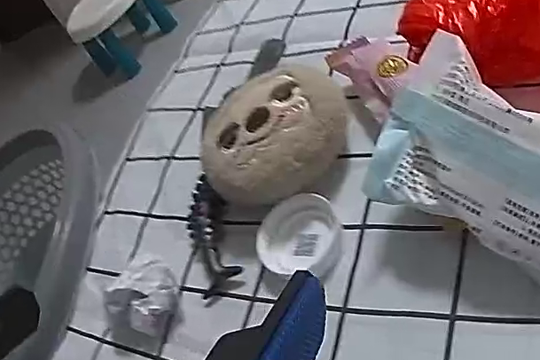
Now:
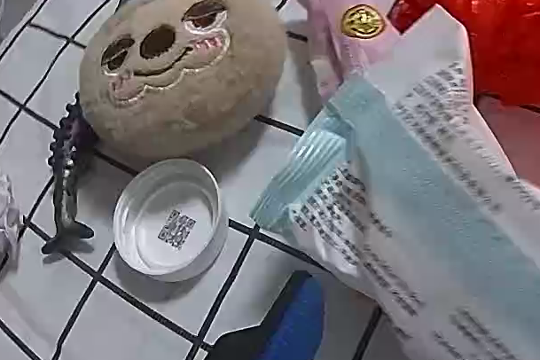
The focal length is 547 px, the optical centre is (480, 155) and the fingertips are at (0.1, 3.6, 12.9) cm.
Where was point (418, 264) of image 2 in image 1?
[471, 180]
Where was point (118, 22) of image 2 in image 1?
[220, 119]
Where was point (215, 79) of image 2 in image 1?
[306, 129]
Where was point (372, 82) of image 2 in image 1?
[412, 89]
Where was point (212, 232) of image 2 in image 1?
[333, 237]
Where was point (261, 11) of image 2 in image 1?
[322, 80]
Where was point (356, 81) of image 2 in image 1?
[401, 94]
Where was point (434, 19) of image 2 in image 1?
[438, 39]
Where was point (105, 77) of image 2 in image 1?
[224, 155]
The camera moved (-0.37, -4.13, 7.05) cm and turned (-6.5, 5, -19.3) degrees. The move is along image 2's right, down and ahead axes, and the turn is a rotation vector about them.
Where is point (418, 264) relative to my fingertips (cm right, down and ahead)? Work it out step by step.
In image 1: (471, 180)
Lens distortion: small
Corrected for the turn = (471, 180) rotated by (6.5, -5, 19.3) degrees = (426, 107)
Parallax in y = 107 - 264 = -157 px
Pixels from centre = 107 - 155 = -48 px
Depth = (focal length * move down - pixels from centre * move ahead) / parallax = (547 * (-4.13) - (-48) * 7.05) / (-157) = (-2259.11 - (-338.4)) / (-157) = -1920.71 / (-157) = 12.2 cm
Right of the camera = (x - centre x) * depth / focal length = (418 - 480) * 12.2 / 547 = -1.4 cm
Down from the camera = (y - centre y) * depth / focal length = (264 - 155) * 12.2 / 547 = 2.4 cm
Offset = (right, down, depth) - fingertips = (-1.4, 2.4, 12.2) - (0.1, 3.6, 12.9) = (-1.5, -1.2, -0.7) cm
Would the fingertips close on that exact spot? maybe
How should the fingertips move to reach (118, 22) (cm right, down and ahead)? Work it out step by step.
In image 1: (220, 119)
Lens distortion: too large to triangulate
Estimated depth: about 15.4 cm
Right of the camera: about -12.5 cm
Down from the camera: about -4.6 cm
Offset = (right, down, depth) - fingertips = (-12.5, -4.6, 15.4) - (0.1, 3.6, 12.9) = (-12.6, -8.2, 2.5) cm
Would the fingertips close on that exact spot? no
